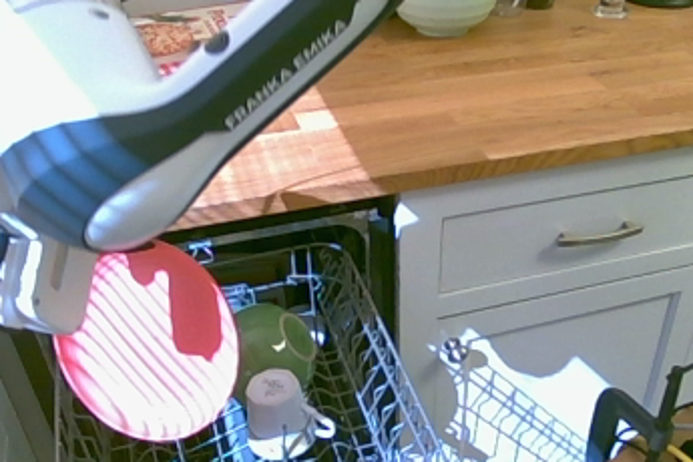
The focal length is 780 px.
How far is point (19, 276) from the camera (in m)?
0.530
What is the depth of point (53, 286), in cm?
56.2
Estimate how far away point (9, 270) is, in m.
0.532
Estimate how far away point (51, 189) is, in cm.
37.7
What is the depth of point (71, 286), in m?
0.582
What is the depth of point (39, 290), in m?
0.546
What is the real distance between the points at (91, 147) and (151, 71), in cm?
7.2
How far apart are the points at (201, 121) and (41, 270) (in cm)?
23.0
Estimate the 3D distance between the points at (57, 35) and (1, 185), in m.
0.125
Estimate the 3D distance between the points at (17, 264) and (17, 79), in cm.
18.3
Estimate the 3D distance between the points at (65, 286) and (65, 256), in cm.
2.3
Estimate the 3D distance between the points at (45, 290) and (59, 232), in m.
0.177
